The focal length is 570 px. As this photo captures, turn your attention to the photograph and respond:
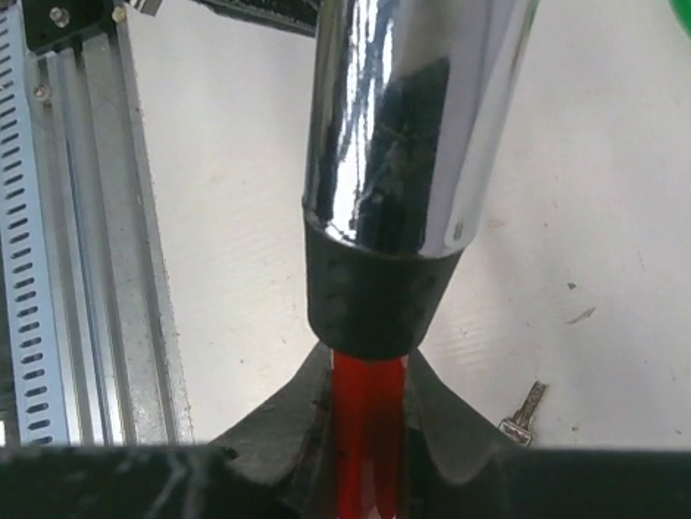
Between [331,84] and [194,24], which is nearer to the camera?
[331,84]

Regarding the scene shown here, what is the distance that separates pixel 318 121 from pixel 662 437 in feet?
0.872

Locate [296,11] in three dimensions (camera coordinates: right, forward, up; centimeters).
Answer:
(-1.3, 15.8, 6.8)

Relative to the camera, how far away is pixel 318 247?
0.281ft

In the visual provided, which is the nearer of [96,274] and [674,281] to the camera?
[674,281]

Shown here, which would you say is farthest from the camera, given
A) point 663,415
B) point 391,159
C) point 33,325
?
point 33,325

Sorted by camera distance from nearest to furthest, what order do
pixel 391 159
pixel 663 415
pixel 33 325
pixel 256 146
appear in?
pixel 391 159 → pixel 663 415 → pixel 256 146 → pixel 33 325

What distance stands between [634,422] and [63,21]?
45.2 cm

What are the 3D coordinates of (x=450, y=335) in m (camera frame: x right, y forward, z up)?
(0.057, 0.306, -0.041)

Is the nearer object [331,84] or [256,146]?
[331,84]

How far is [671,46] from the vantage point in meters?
0.298

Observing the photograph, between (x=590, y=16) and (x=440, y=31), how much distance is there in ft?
0.973

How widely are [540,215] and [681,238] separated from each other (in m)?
0.070

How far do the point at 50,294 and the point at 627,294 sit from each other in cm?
36.0

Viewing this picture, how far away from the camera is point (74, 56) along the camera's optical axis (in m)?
0.429

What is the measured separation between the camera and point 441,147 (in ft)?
0.247

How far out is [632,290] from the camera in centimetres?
28.2

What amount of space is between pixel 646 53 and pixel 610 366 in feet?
0.553

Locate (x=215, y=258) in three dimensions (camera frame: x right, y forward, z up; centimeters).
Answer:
(-8.0, 35.8, 0.1)

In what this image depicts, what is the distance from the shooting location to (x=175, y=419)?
34.8 cm

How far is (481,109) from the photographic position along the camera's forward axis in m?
0.075

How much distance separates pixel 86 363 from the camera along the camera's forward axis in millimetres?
376

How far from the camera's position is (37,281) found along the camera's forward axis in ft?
1.312
